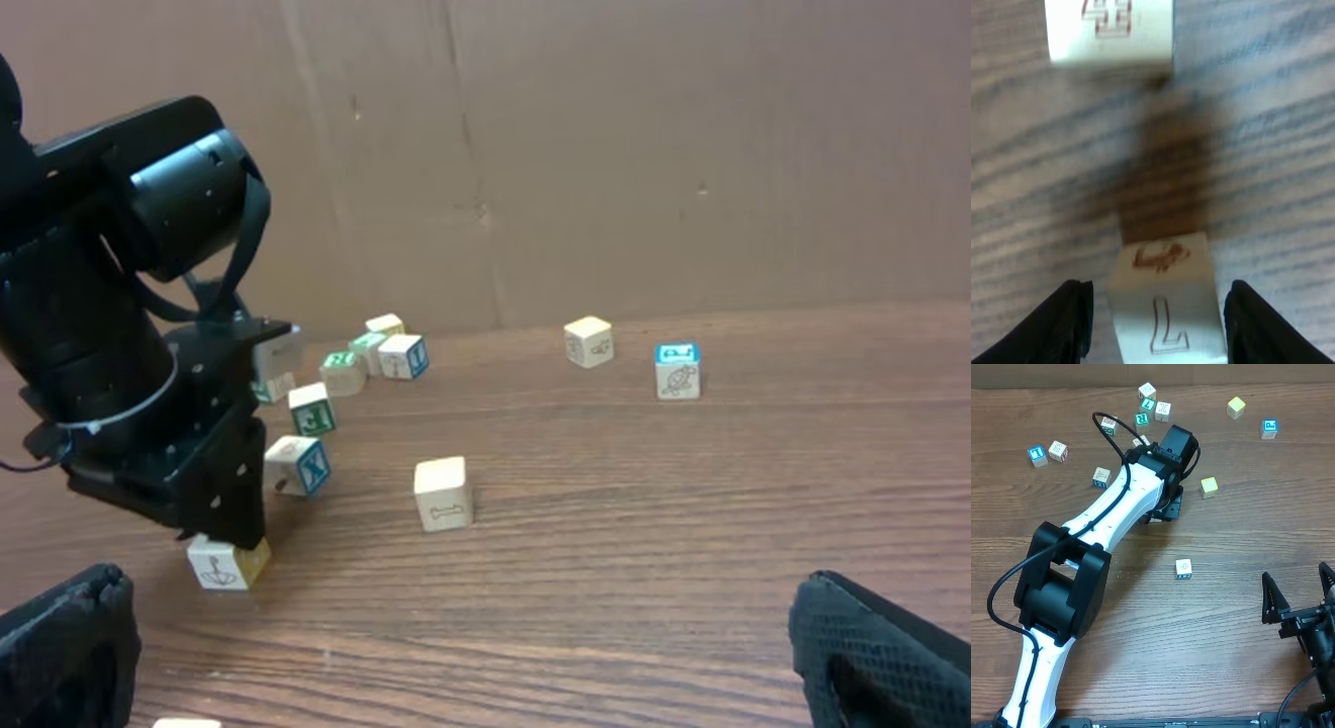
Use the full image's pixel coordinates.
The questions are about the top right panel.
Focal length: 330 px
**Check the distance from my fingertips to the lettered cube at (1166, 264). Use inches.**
0.5 inches

